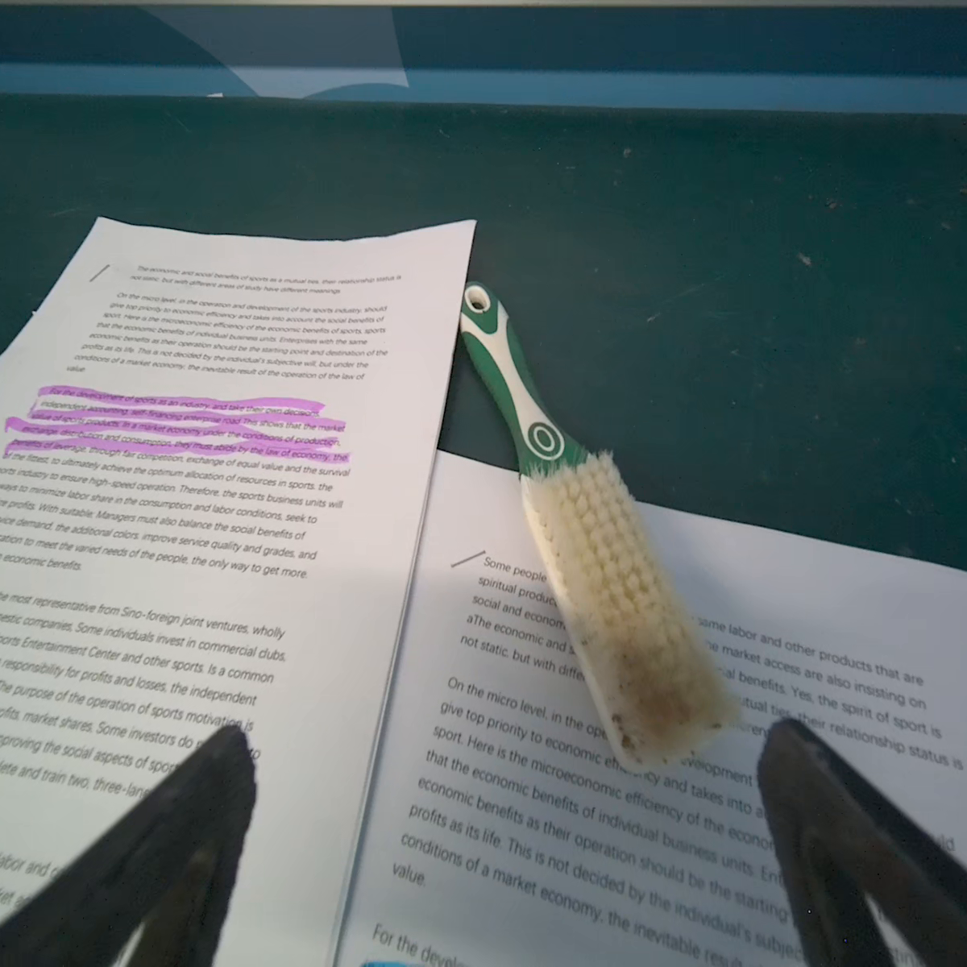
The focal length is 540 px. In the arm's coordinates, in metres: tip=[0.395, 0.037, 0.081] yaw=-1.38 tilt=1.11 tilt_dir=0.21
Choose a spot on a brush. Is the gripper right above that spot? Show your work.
Brush: at (608, 586)
Spot straight below the gripper: (504, 808)
Error right in the picture ≈ 0.030 m
Error up in the picture ≈ 0.049 m
Picture right, in the arm's axes = (cos(yaw), sin(yaw)) = (cos(-1.38), sin(-1.38)) = (0.190, -0.982)
Picture up, in the arm's axes = (-sin(yaw), cos(yaw)) = (0.982, 0.190)
Move = error right × picture right + error up × picture up = 0.030 × (0.190, -0.982) + 0.049 × (0.982, 0.190) = (0.054, -0.020) m
New position = tip + move = (0.395, 0.037) + (0.054, -0.020) = (0.449, 0.017) m
Distance to move = √(0.054² + (-0.020)²) = 0.058 m
Lined up (within 0.02 m)? 0.058 ≥ 0.02, so no
